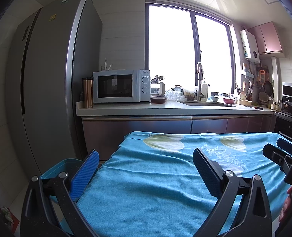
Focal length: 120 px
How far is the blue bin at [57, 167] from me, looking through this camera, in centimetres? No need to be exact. approx. 31 cm
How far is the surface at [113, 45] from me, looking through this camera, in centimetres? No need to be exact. approx. 106 cm
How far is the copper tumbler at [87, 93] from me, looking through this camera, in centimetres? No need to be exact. approx. 67 cm
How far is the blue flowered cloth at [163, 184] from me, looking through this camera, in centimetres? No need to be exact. approx. 23 cm
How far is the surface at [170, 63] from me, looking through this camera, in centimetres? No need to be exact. approx. 128 cm
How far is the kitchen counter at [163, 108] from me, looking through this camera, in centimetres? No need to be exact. approx. 70 cm
